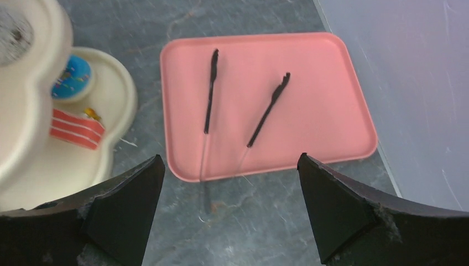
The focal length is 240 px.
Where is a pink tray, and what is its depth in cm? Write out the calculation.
Position in the image: (318, 124)
Edges: (164, 112), (363, 97)
Size in pixels = sqrt((363 - 164)**2 + (112 - 97)**2) = 200 px
Physical size ~ 30.7 cm
Depth = focal length * physical size / size in pixels = 240 * 30.7 / 200 = 36.8 cm
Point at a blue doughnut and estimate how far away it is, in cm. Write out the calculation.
Position in the image: (71, 85)
Edges: (62, 99), (85, 60)
Size in pixels = sqrt((85 - 62)**2 + (99 - 60)**2) = 45 px
Physical size ~ 6.0 cm
Depth = focal length * physical size / size in pixels = 240 * 6.0 / 45 = 32.0 cm
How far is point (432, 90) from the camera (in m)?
0.31
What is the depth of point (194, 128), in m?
0.34
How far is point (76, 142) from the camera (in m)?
0.29
